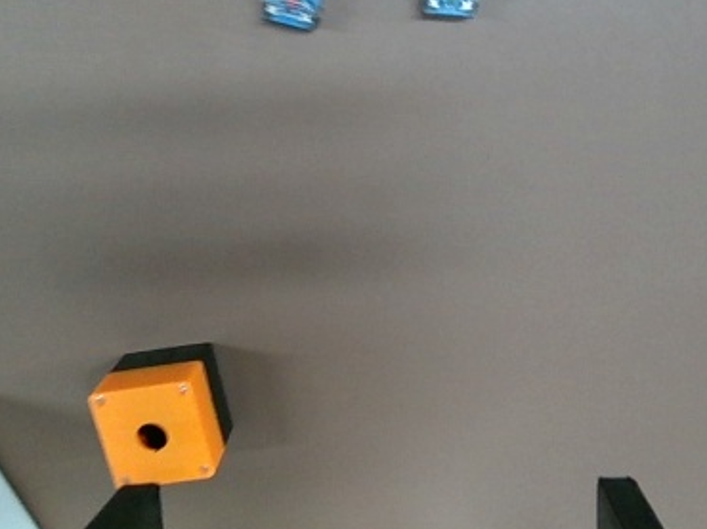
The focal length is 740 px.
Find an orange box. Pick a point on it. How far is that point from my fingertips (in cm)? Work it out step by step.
Where the fingertips would meet: at (379, 493), depth ≈ 16.4 cm
Orange box: at (159, 407), depth ≈ 51.1 cm
Forward = object depth − fingertip depth = 51.1 − 16.4 = 34.7 cm
Right of the fingertips ≈ -17.6 cm
Down from the fingertips ≈ 6.7 cm
Distance = √(forward² + right² + down²) = √(34.7² + (-17.6)² + 6.7²) = 39.5 cm
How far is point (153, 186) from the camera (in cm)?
52.9
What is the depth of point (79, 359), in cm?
56.7
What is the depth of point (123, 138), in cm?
51.9
